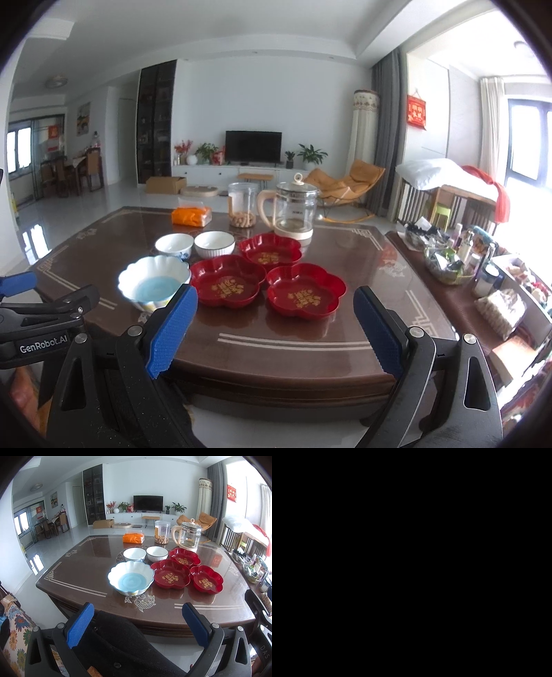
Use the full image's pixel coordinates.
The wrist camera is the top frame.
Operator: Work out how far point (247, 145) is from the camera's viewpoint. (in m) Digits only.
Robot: 3.062
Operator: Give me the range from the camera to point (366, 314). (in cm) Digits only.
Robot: 9.8
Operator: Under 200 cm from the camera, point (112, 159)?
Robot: no
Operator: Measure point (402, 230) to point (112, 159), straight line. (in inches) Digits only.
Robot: 215.0
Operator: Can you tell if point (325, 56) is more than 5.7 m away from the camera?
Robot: no
